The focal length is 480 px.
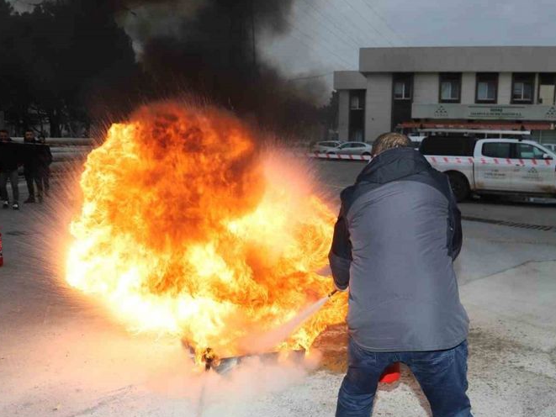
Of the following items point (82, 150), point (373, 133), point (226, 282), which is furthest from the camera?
point (373, 133)

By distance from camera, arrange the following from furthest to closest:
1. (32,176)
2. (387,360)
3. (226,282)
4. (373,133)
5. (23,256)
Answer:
(373,133) → (32,176) → (23,256) → (226,282) → (387,360)

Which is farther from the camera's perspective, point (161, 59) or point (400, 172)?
point (161, 59)

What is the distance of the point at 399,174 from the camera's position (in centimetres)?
222

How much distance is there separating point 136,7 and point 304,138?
266 cm

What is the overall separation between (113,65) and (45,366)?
250 centimetres

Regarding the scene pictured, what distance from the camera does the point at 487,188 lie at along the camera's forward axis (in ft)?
42.8

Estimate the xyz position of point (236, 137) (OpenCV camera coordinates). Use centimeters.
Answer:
(-35, -61, 411)

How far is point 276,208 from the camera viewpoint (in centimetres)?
450

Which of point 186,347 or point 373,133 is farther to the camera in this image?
point 373,133

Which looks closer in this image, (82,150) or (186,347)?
(186,347)

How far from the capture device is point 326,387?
11.4 ft

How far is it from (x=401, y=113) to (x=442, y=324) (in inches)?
1437

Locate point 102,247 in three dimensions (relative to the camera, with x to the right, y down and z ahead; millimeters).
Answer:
(-1414, 316, 3968)

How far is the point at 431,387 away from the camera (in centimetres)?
223

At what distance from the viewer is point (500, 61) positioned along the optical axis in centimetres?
3363

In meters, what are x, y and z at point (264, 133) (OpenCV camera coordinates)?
(-0.13, -0.72, 4.58)

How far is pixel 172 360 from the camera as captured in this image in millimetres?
3930

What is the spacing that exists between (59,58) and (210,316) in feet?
8.10

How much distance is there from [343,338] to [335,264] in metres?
2.00

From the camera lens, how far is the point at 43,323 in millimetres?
4781

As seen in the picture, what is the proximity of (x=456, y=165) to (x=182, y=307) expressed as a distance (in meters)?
11.3

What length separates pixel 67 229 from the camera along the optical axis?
9.23 metres
